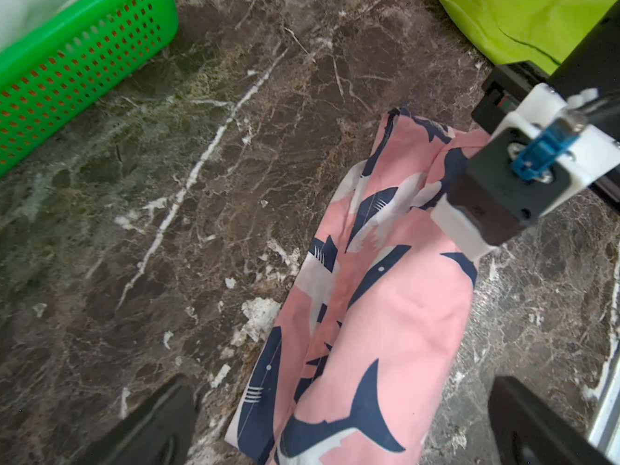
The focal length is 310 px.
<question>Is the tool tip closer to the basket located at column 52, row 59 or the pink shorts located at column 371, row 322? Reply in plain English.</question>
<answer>Measured against the basket located at column 52, row 59 and the pink shorts located at column 371, row 322, the gripper tips sit closer to the pink shorts.</answer>
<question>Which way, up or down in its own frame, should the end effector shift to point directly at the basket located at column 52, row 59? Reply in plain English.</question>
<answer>To aim directly at the basket located at column 52, row 59, the end effector must shift, in its own frame, up.</answer>
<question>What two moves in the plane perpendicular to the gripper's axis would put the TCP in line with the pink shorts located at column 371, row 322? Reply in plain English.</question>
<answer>To center the pink shorts located at column 371, row 322 on the tool axis, the gripper moves 1.6 cm to the right and 5.7 cm down.</answer>
